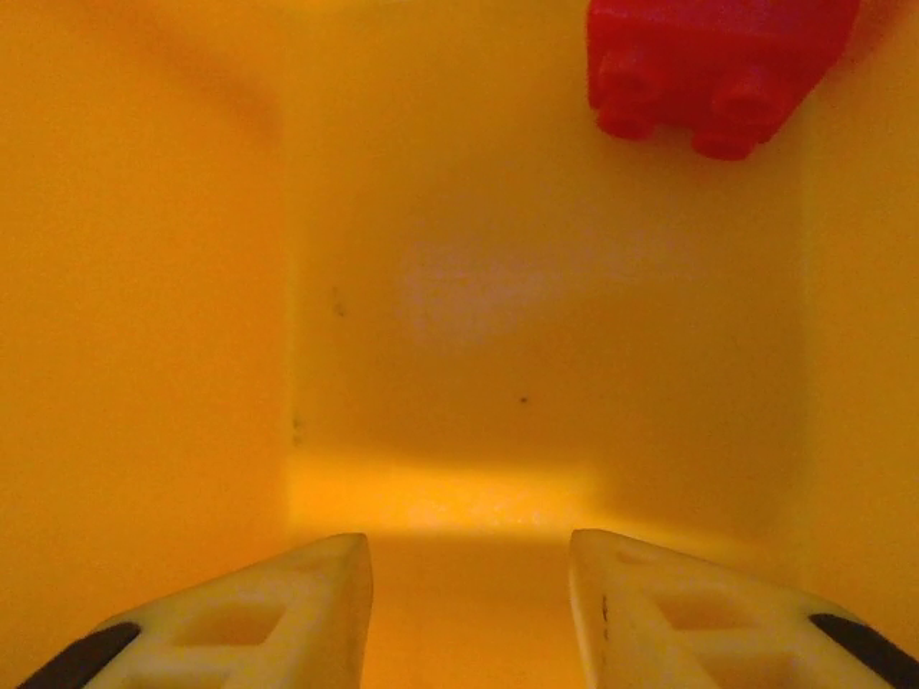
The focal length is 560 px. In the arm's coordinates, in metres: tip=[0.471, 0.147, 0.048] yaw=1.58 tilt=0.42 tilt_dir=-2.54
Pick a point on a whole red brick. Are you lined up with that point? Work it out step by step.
Whole red brick: at (711, 73)
Going straight down, the gripper lands at: (501, 497)
Offset right in the image ≈ 0.037 m
Offset up in the image ≈ 0.077 m
Image right, in the arm's axes = (cos(yaw), sin(yaw)) = (cos(1.58), sin(1.58)) = (-0.009, 1.000)
Image up, in the arm's axes = (-sin(yaw), cos(yaw)) = (-1.000, -0.009)
Move = offset right · image right + offset up · image up = 0.037 · (-0.009, 1.000) + 0.077 · (-1.000, -0.009) = (-0.077, 0.036) m
Target = tip + move = (0.471, 0.147) + (-0.077, 0.036) = (0.394, 0.183) m
Length of the move = √((-0.077)² + 0.036²) = 0.085 m
Lined up (within 0.02 m)? 0.085 ≥ 0.02, so no
